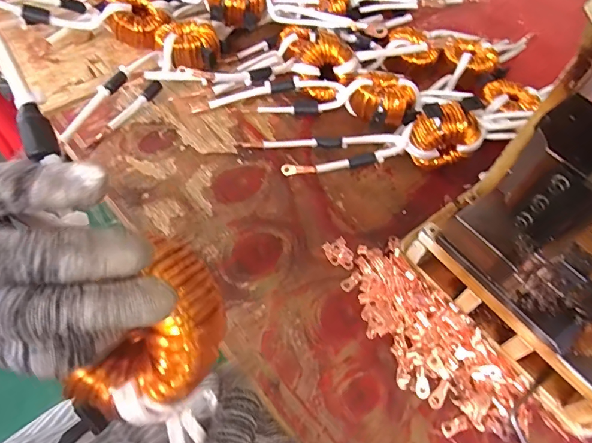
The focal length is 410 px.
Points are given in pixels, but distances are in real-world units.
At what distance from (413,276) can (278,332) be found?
0.145 metres

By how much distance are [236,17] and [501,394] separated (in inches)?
20.62

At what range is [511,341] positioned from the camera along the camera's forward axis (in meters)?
0.364

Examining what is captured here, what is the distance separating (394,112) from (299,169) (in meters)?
0.139

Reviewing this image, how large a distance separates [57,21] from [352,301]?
1.704 ft

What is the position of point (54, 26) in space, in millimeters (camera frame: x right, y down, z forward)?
(-317, -257, 544)

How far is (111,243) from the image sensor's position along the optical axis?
5.66 inches

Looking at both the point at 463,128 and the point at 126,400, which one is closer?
the point at 126,400

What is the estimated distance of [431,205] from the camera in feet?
1.556

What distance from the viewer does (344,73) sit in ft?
1.699

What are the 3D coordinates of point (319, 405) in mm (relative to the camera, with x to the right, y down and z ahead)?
(20, 154, 345)

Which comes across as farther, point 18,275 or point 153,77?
point 153,77

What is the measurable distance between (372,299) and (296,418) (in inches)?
5.08

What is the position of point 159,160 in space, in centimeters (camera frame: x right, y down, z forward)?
(-15.7, -7.1, 47.5)

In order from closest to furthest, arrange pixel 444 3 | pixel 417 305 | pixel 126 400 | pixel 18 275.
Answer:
pixel 18 275 → pixel 126 400 → pixel 417 305 → pixel 444 3

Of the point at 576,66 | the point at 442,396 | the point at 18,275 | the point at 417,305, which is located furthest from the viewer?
the point at 417,305

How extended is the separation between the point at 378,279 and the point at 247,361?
0.150 m

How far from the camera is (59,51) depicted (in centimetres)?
55.8

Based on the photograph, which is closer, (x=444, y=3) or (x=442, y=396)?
(x=442, y=396)

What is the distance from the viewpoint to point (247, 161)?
0.485m

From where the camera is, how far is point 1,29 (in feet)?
1.801

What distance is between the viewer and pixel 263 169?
0.483 m

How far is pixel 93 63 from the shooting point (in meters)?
0.556
